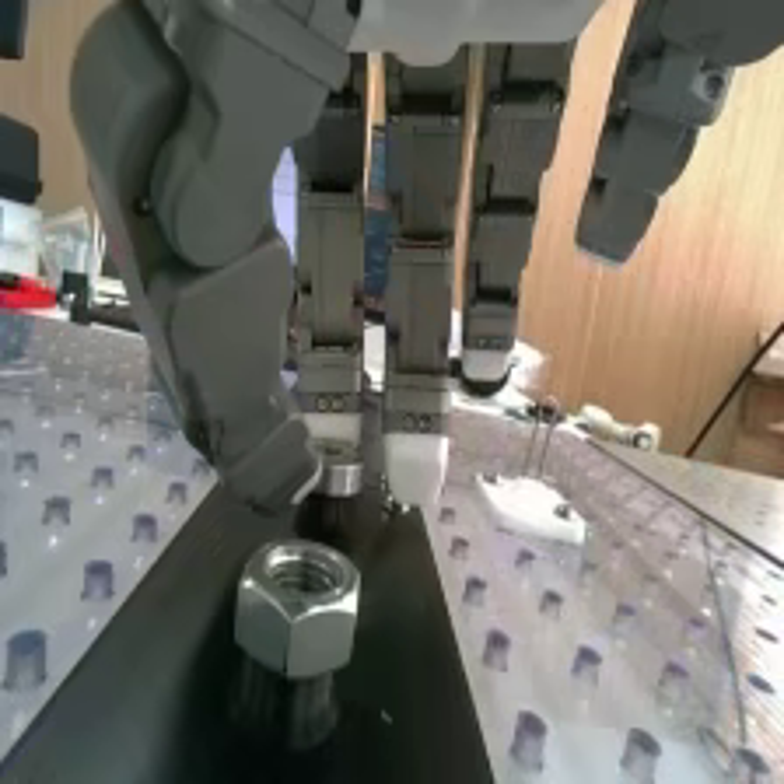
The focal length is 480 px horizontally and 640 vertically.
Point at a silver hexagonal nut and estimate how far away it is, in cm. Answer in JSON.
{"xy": [299, 603], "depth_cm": 7.0}
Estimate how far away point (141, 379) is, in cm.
27.9
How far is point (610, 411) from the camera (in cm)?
273.4
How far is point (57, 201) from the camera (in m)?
2.488
